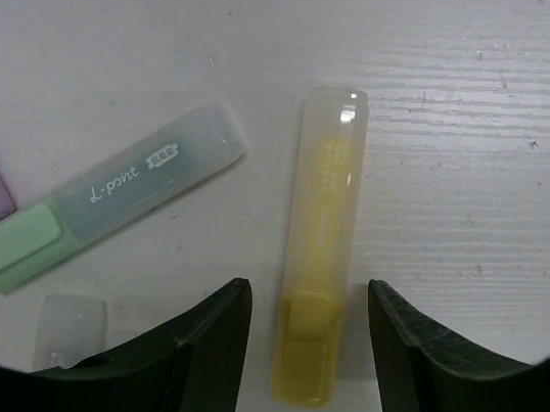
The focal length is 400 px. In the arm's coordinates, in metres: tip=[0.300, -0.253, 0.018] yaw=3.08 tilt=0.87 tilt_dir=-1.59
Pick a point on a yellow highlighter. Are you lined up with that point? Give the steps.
Yellow highlighter: pixel (323, 197)
Spot straight below the gripper: (308, 287)
Gap right in the picture ≈ 0.006 m
Gap up in the picture ≈ 0.032 m
Picture right, in the arm's axes = (cos(yaw), sin(yaw)) = (cos(3.08), sin(3.08)) = (-0.998, 0.062)
Picture up, in the arm's axes = (-sin(yaw), cos(yaw)) = (-0.062, -0.998)
Move = gap right · picture right + gap up · picture up = 0.006 · (-0.998, 0.062) + 0.032 · (-0.062, -0.998) = (-0.008, -0.032) m
Goal = tip + move = (0.300, -0.253) + (-0.008, -0.032) = (0.292, -0.285) m
Distance to move = √((-0.008)² + (-0.032)²) = 0.033 m
Lined up (within 0.02 m)? 0.033 ≥ 0.02, so no
